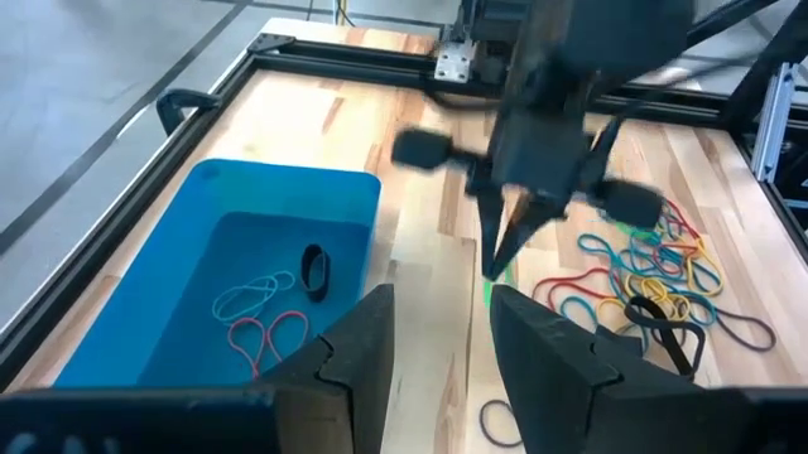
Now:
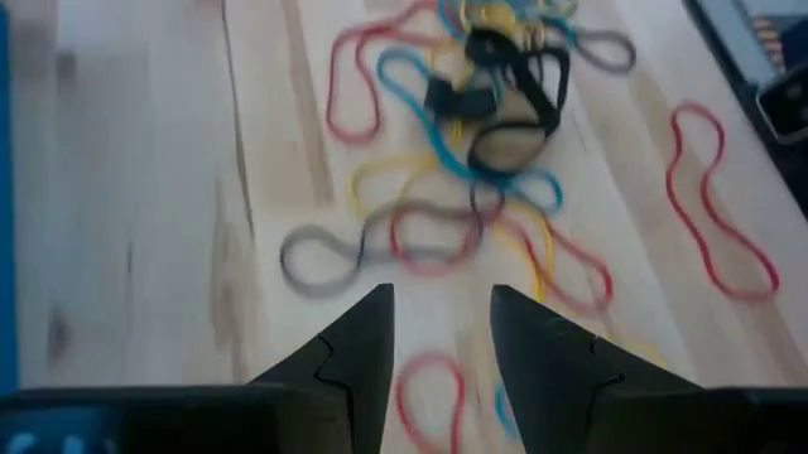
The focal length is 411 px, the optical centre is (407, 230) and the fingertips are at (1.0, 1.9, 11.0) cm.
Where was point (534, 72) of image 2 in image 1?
[677, 336]
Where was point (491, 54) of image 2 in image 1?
[644, 317]
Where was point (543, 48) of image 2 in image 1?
[687, 319]
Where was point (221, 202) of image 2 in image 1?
[453, 365]
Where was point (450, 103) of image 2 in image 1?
[609, 343]
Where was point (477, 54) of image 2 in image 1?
[633, 314]
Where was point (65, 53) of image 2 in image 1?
[393, 261]
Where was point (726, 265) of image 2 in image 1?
out of view
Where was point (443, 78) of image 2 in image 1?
[607, 323]
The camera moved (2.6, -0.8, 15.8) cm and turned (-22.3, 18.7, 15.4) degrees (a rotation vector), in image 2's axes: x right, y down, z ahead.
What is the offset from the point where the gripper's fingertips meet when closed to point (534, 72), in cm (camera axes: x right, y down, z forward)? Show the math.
In image 1: (677, 336)
Lens distortion: small
Without the rotation = (677, 336) rotated by (22.3, -18.7, -15.4) degrees = (511, 122)
Shift in y = 122 - 72 = 50 px
Pixels from centre = 122 - 230 = -108 px
Depth = (focal length * move down - pixels from centre * move ahead) / shift = (411 * (-0.8) - (-108) * 15.8) / 50 = (-328.8 - (-1706.4)) / 50 = 1377.6 / 50 = 27.6 cm
Right of the camera ≈ 8.6 cm
Down from the camera ≈ -10.8 cm
Offset = (right, down, depth) - fingertips = (8.6, -10.8, 27.6) - (1.0, 1.9, 11.0) = (7.6, -12.7, 16.6) cm
Between the fingers? no
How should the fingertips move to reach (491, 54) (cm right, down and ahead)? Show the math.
In image 1: (644, 317)
Lens distortion: small
Without the rotation = (644, 317) rotated by (22.3, -18.7, -15.4) degrees = (484, 112)
Shift in y = 112 - 54 = 58 px
Pixels from centre = 112 - 230 = -118 px
Depth = (focal length * move down - pixels from centre * move ahead) / shift = (411 * (-0.8) - (-118) * 15.8) / 58 = (-328.8 - (-1864.4)) / 58 = 1535.6 / 58 = 26.5 cm
Right of the camera = (x - centre x) * depth / focal length = (491 - 407) * 26.5 / 411 = 5.4 cm
Down from the camera = (y - centre y) * depth / focal length = (54 - 230) * 26.5 / 411 = -11.3 cm
Offset = (right, down, depth) - fingertips = (5.4, -11.3, 26.5) - (1.0, 1.9, 11.0) = (4.4, -13.2, 15.5) cm
Between the fingers? no
